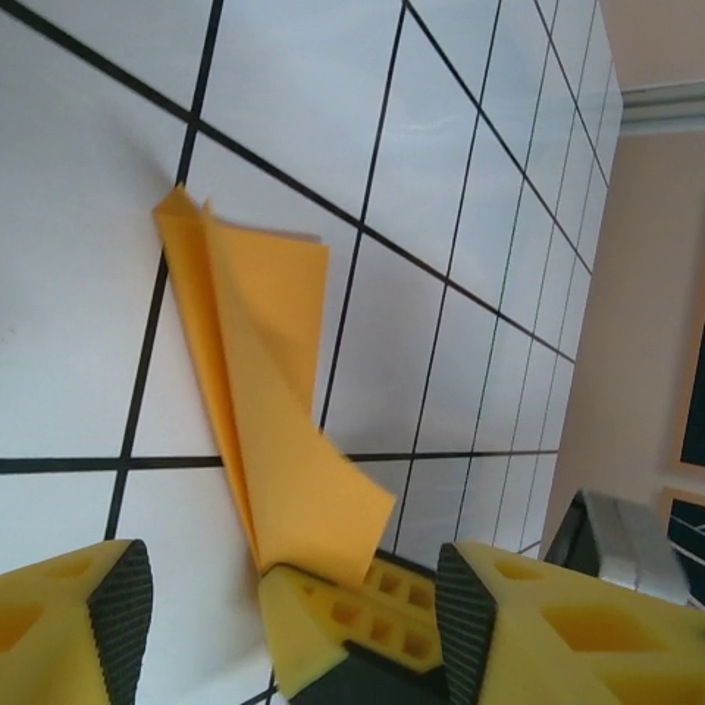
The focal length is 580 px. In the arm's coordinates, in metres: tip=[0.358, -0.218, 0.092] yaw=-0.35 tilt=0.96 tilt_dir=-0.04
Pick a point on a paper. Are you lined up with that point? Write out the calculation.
Paper: pixel (259, 397)
Spot straight below the gripper: (25, 456)
Offset right in the picture ≈ 0.072 m
Offset up in the picture ≈ 0.001 m
Picture right, in the arm's axes = (cos(yaw), sin(yaw)) = (cos(-0.35), sin(-0.35)) = (0.939, -0.343)
Picture up, in the arm's axes = (-sin(yaw), cos(yaw)) = (0.343, 0.939)
Move = offset right × picture right + offset up × picture up = 0.072 × (0.939, -0.343) + 0.001 × (0.343, 0.939) = (0.068, -0.024) m
New position = tip + move = (0.358, -0.218) + (0.068, -0.024) = (0.426, -0.242) m
Length of the move = √(0.068² + (-0.024)²) = 0.072 m
Lined up (within 0.02 m)? 0.072 ≥ 0.02, so no
